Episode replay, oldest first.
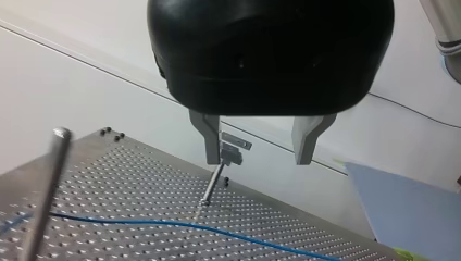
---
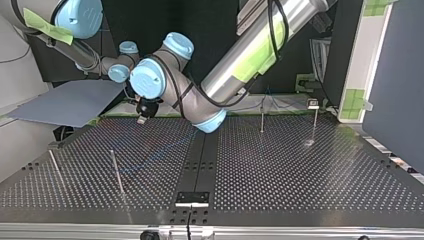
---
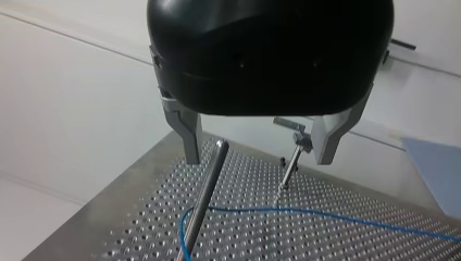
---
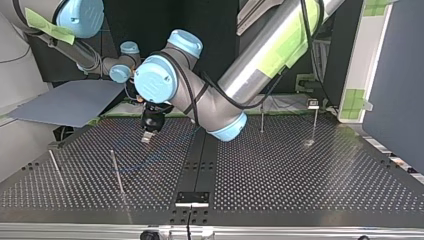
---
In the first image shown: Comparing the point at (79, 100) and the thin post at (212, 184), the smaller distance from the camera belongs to the thin post at (212, 184).
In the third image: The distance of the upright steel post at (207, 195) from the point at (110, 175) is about 1.19 m.
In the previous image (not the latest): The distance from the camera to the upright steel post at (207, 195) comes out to 0.28 m.
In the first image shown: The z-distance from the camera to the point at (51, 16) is 1.35 m.
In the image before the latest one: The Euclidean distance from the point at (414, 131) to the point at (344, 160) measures 0.41 m.
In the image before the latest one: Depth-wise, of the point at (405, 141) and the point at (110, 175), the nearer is the point at (405, 141).
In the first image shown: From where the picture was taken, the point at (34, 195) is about 0.40 m away.
